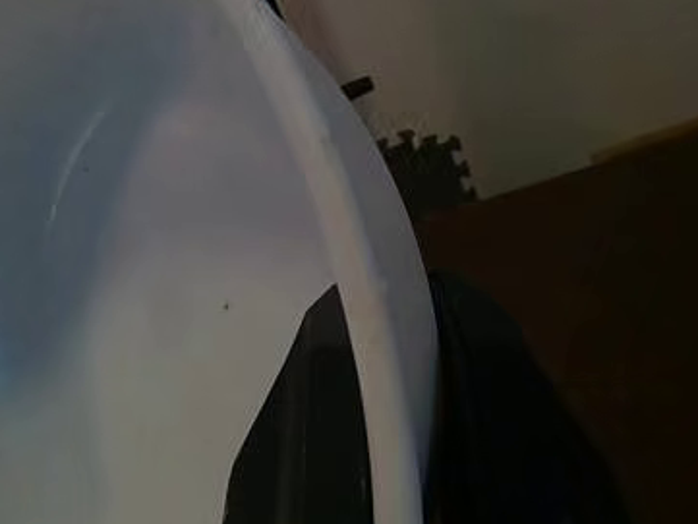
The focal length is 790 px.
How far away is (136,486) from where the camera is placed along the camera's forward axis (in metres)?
0.15

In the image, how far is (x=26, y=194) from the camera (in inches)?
5.91

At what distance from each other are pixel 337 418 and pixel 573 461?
21 mm

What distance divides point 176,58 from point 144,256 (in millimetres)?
41

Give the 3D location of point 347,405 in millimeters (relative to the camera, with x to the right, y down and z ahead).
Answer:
(0, 13, 74)

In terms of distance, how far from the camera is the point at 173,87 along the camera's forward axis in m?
0.12

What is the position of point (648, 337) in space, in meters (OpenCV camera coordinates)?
(0.157, 0.039, 0.425)

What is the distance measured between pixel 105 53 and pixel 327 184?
77 millimetres

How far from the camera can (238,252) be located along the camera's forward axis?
5.13 inches

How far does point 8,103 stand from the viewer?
5.45 inches

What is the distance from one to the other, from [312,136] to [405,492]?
0.03 meters

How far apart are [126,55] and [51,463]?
0.283 feet

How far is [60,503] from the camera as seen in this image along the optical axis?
159mm

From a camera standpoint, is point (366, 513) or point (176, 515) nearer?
point (366, 513)

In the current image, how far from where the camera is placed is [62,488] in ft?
0.52

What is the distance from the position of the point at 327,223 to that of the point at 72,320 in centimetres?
10.7

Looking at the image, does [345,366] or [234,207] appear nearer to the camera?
[345,366]

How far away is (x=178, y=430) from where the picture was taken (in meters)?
0.15

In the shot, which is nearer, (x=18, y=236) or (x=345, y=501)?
(x=345, y=501)

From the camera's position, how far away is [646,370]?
40.4 centimetres

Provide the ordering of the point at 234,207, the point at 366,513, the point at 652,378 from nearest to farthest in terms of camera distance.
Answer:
the point at 366,513 → the point at 234,207 → the point at 652,378

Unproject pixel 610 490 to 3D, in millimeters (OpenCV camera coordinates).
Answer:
(23, 20, 71)

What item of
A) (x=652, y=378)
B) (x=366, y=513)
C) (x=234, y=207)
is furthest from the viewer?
(x=652, y=378)
